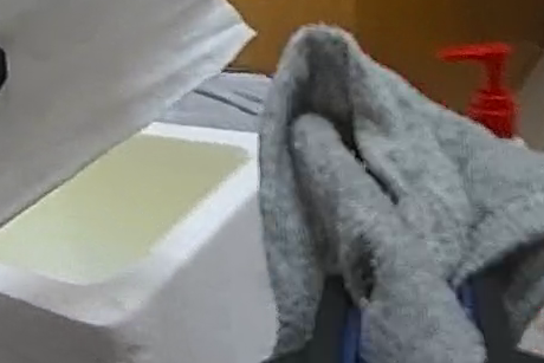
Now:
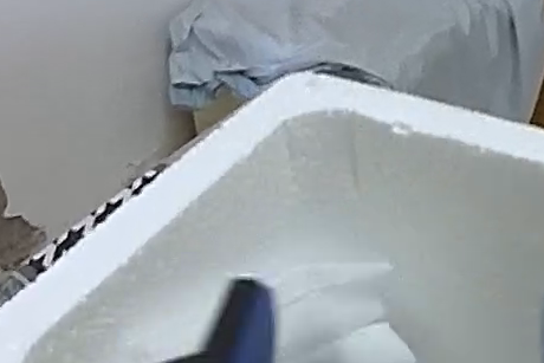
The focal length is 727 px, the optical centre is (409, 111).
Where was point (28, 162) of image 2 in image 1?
out of view
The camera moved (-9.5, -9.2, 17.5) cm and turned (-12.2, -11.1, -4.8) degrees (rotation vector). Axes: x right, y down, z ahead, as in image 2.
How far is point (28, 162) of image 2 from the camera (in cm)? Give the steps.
In image 1: out of view, so can't triangulate
Depth by eye ≈ 111.3 cm
